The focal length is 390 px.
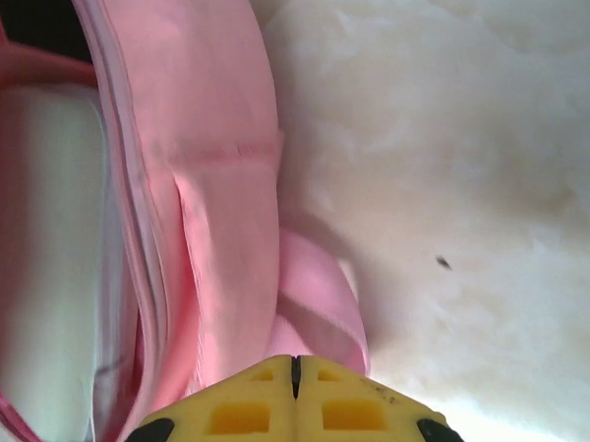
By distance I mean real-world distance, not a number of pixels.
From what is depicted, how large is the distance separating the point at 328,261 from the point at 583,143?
0.316ft

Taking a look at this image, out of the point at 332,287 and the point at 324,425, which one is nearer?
the point at 324,425

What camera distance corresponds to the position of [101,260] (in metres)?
0.158

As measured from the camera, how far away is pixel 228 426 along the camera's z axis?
2.77 inches

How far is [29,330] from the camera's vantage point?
166 millimetres

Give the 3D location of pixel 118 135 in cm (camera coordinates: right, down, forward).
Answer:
(-5.5, -2.7, 12.0)

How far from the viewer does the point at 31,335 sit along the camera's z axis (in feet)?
0.545

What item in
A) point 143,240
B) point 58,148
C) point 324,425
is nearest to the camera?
point 324,425

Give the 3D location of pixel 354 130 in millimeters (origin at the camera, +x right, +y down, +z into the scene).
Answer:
(24, -37, 160)

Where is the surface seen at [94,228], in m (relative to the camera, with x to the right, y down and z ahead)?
(-0.081, 0.003, 0.156)

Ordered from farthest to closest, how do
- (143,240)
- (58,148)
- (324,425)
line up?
(58,148) → (143,240) → (324,425)

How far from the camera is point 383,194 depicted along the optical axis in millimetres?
156

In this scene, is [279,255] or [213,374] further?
[279,255]

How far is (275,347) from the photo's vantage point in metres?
0.151

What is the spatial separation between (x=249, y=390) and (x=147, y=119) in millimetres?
86

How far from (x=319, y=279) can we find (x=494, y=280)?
0.211 ft

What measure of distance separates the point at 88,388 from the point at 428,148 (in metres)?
0.177

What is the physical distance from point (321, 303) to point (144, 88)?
0.099 meters

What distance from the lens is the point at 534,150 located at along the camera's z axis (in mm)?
127

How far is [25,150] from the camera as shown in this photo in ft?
0.495

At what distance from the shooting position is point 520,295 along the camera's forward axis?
0.132 meters

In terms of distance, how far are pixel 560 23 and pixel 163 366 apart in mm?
171

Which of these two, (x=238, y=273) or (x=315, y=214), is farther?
(x=315, y=214)
